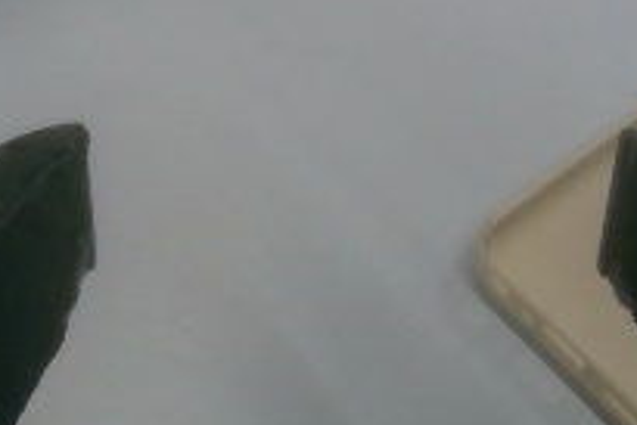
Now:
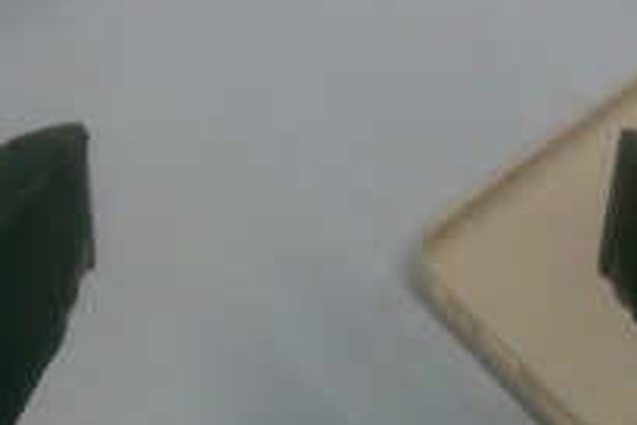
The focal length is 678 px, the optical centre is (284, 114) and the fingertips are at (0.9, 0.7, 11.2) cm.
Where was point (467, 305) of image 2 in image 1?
[529, 301]
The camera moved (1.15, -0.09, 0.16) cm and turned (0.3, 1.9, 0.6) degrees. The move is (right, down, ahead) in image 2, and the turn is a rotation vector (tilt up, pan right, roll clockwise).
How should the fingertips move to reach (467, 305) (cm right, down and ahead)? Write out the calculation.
Match in image 1: (529, 301)
Lens distortion: small
Without the rotation = (529, 301) rotated by (-0.3, -1.9, -0.6) degrees = (506, 300)
Disparity in x = 506 - 467 = 39 px
Pixels from centre = 506 - 284 = 222 px
Depth = (focal length · move right - pixels from centre · move ahead) / disparity = (678 · 1.15 - 222 · 0.16) / 39 = (779.7 - 35.52) / 39 = 744.18 / 39 = 19.1 cm
Right of the camera = (x - centre x) · depth / focal length = (467 - 284) · 19.1 / 678 = 5.2 cm
Down from the camera = (y - centre y) · depth / focal length = (305 - 114) · 19.1 / 678 = 5.4 cm
Offset = (right, down, depth) - fingertips = (5.2, 5.4, 19.1) - (0.9, 0.7, 11.2) = (4.3, 4.7, 7.9) cm
Would closing now pinch that exact spot? no
